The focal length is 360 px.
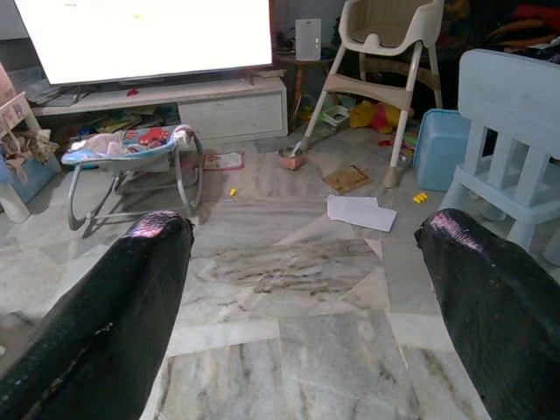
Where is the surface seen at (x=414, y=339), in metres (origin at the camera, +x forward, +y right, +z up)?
(0.943, 0.356, -0.351)

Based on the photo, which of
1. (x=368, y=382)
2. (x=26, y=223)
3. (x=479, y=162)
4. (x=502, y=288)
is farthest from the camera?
(x=26, y=223)

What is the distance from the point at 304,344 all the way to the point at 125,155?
782 mm

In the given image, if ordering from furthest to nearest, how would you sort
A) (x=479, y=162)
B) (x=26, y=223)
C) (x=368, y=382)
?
(x=26, y=223) > (x=479, y=162) > (x=368, y=382)

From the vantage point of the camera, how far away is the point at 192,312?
1.04m

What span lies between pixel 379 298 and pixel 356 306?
7.6 centimetres

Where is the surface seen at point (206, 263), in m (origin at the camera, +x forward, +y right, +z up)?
(1.206, -0.245, -0.194)

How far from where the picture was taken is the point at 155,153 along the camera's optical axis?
1.17 m

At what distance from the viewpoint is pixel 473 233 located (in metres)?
0.08

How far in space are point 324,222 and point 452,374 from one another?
0.64 meters

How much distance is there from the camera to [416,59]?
1429mm

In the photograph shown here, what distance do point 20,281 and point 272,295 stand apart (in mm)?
845

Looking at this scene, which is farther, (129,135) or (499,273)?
(129,135)

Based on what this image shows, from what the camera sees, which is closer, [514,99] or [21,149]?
[514,99]

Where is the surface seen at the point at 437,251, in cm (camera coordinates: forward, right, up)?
(9.3, 4.1, -1.2)

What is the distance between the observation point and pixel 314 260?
119.0cm

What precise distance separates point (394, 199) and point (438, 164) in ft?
0.70

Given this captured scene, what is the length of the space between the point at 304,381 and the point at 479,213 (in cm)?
93.8

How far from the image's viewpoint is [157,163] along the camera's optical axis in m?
1.23

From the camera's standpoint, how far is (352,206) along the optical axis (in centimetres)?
141.3

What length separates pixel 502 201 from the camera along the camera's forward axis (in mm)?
1002

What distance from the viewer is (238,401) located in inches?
33.19

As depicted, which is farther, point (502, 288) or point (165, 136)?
point (165, 136)
